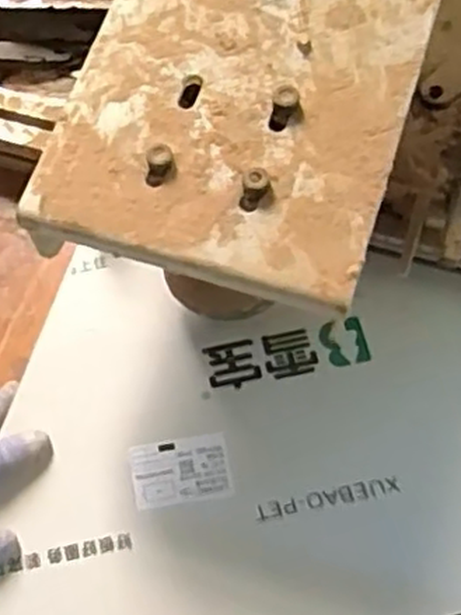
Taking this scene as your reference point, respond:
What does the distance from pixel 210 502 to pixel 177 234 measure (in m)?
0.190

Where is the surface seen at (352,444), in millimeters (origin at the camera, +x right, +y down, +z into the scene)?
(74, 85, 492)

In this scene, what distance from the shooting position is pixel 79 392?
1.649ft

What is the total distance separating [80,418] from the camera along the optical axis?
1.631 ft

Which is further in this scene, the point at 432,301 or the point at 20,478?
the point at 432,301

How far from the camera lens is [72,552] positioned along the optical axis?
1.534 ft

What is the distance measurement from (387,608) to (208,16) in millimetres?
337

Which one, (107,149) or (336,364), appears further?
(336,364)

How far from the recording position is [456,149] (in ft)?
1.934

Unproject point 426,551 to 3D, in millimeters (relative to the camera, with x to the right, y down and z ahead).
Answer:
(114, 143, 467)

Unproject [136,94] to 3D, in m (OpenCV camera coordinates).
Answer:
(-0.046, -0.103, 0.392)

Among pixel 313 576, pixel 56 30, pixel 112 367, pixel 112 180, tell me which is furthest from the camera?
pixel 56 30

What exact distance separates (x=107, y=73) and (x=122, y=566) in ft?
0.907

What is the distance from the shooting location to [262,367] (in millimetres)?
512

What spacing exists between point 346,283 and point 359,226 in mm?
29

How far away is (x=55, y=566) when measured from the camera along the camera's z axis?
464 mm

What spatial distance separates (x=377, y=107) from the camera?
38.8 cm

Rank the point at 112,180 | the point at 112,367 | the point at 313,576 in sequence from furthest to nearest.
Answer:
the point at 112,367
the point at 313,576
the point at 112,180

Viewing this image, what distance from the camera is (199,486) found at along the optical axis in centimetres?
48.4

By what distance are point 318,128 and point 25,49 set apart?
1.063 feet

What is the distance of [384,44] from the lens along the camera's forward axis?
403 mm

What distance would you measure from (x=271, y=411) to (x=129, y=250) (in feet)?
0.586
